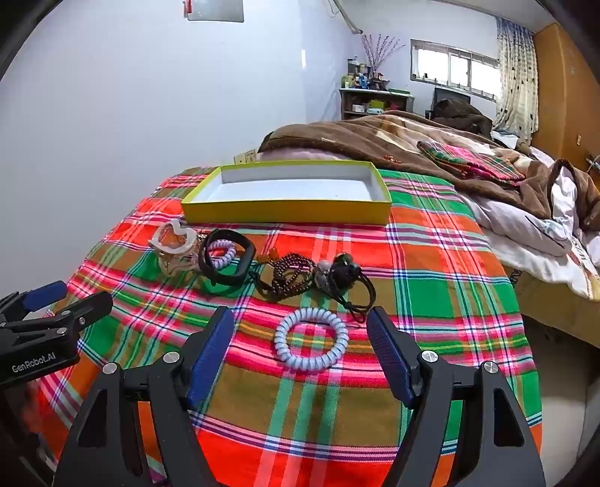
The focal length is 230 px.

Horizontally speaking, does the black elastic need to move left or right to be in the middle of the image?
right
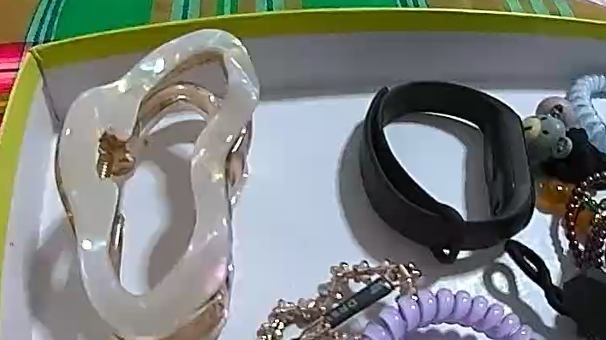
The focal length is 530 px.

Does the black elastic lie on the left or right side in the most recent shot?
right
